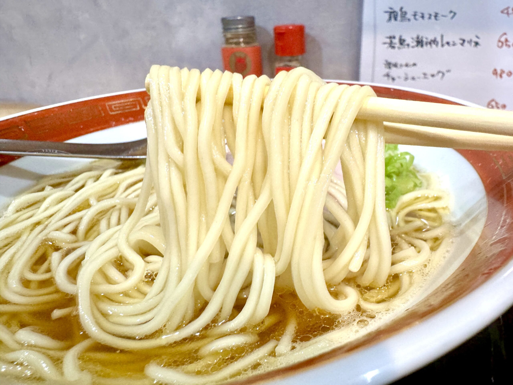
Q: how far away is the red label on shaker near (x=242, y=60) from the camera in this shot
Answer in cm.
A: 51
Q: Need the closer of the silver perforated cap near (x=238, y=23) and point (x=125, y=56) to the camera.
A: silver perforated cap near (x=238, y=23)
Q: Camera distance of the shaker with red cap near (x=289, y=47) (cm)?
A: 49
Q: Do you think point (x=93, y=116) or point (x=405, y=113) is closer to the camera?
A: point (x=405, y=113)
Q: how far away is the shaker with metal cap near (x=241, y=46) from the camera in this shot
Answer in cm.
A: 50
